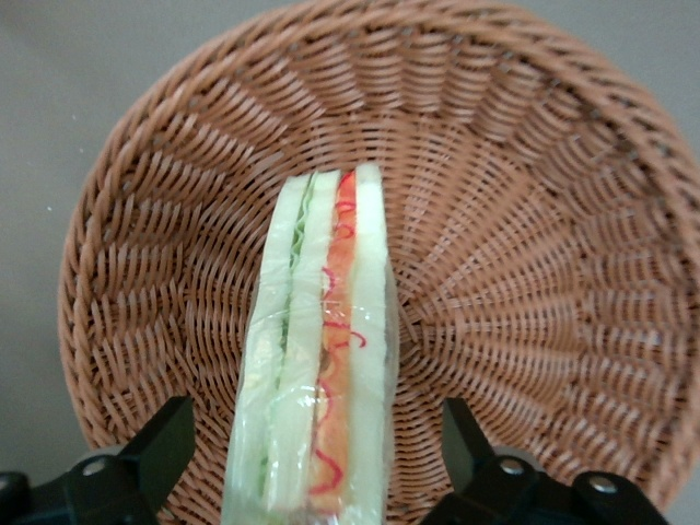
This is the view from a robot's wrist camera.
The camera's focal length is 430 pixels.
Is the surface at x=90, y=459 further away from the camera than the surface at x=186, y=248? Write 1 for yes and 0 for no.
0

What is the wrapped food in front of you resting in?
A round wicker basket

the depth at the surface at x=368, y=248?
6 inches

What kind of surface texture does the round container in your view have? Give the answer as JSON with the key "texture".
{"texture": "woven"}

The surface at x=606, y=186 or the sandwich near x=321, y=372, farther from camera?
the surface at x=606, y=186

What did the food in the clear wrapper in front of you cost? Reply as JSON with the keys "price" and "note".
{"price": null, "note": "The price can't be told from the photo."}

Is it the surface at x=428, y=438 or the surface at x=342, y=36 that's closer to the camera?
the surface at x=342, y=36

